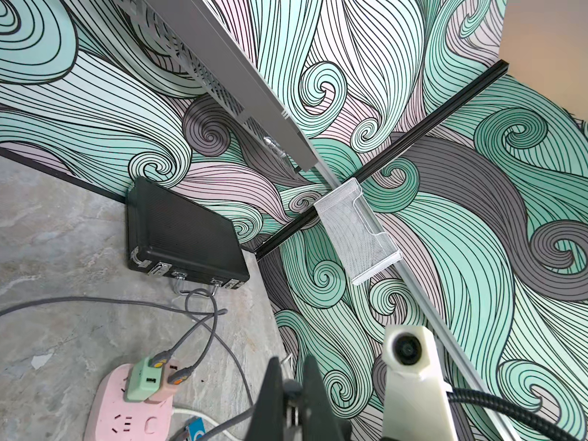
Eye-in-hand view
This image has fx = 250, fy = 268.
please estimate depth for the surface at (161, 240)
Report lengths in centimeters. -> about 49.2 centimeters
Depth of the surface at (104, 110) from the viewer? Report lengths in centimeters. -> about 45.4 centimeters
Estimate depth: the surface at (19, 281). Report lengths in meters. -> about 0.330 meters
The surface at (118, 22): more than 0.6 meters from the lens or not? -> nope
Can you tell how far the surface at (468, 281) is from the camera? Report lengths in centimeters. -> about 62.3 centimeters
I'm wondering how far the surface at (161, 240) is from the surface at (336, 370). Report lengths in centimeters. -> about 57.6 centimeters
